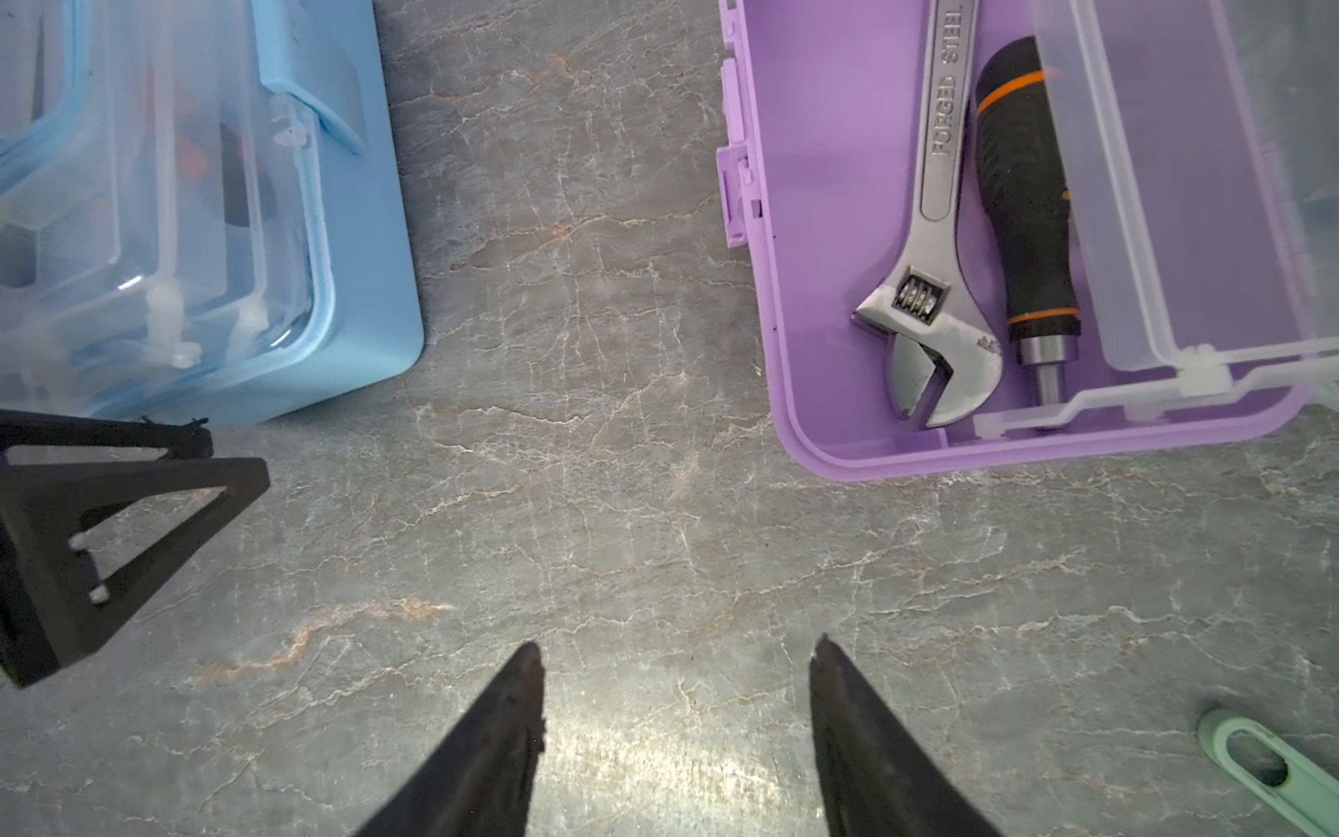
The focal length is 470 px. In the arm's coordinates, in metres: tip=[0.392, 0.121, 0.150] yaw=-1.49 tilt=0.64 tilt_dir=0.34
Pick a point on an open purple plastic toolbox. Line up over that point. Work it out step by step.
Open purple plastic toolbox: pixel (820, 181)
Going straight down, the gripper lands at: (725, 565)
Gap right in the image: about 0.049 m
Gap up in the image: about 0.178 m
Image right, in the arm's axes = (cos(yaw), sin(yaw)) = (cos(-1.49), sin(-1.49)) = (0.081, -0.997)
Image up, in the arm's axes = (-sin(yaw), cos(yaw)) = (0.997, 0.081)
Move = gap right * image right + gap up * image up = 0.049 * (0.081, -0.997) + 0.178 * (0.997, 0.081) = (0.181, -0.034) m
Goal = tip + move = (0.392, 0.121) + (0.181, -0.034) = (0.573, 0.087) m
Length of the move = sqrt(0.181^2 + (-0.034)^2) = 0.184 m
Already lined up (within 0.02 m)? 0.184 >= 0.02, so no
